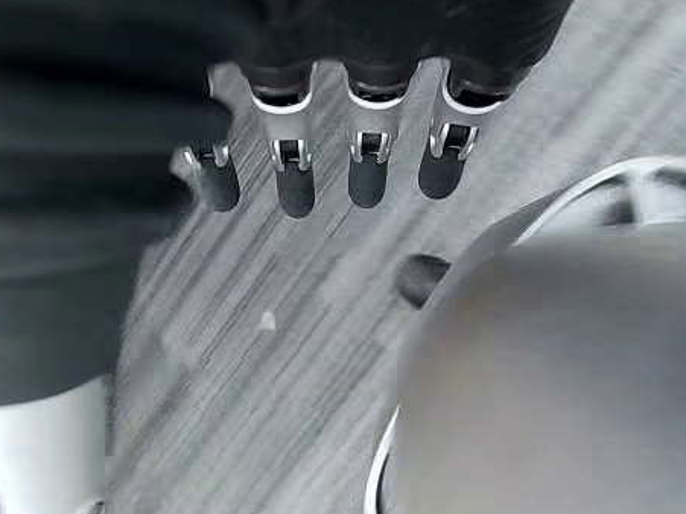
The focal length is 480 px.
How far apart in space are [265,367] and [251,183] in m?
0.28

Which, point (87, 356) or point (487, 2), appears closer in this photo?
point (87, 356)

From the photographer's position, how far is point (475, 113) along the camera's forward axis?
0.15m

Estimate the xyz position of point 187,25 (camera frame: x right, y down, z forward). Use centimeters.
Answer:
(-1.8, -2.6, 5.5)

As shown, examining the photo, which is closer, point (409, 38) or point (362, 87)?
point (409, 38)

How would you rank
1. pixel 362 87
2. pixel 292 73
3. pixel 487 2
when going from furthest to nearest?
pixel 362 87
pixel 292 73
pixel 487 2

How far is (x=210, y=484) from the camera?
64.6 centimetres

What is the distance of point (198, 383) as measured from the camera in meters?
0.68

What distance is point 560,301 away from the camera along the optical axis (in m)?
0.14

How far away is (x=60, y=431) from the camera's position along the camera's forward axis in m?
0.06

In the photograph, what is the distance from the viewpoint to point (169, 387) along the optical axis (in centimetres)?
69.4

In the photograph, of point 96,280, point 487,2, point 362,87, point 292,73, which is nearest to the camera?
point 96,280

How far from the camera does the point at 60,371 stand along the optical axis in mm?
58

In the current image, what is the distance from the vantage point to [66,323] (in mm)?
55

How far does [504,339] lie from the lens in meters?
0.14

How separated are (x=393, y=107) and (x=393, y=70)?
3.4cm

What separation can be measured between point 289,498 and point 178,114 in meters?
0.65

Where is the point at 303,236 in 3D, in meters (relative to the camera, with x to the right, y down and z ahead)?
(-0.056, -0.028, 0.677)

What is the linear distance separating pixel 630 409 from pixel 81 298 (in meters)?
0.12

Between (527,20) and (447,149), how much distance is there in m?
0.08

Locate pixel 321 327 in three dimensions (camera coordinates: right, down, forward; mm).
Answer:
(-29, 97, 644)

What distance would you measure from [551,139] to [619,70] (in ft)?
0.32

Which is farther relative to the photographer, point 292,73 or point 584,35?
point 584,35
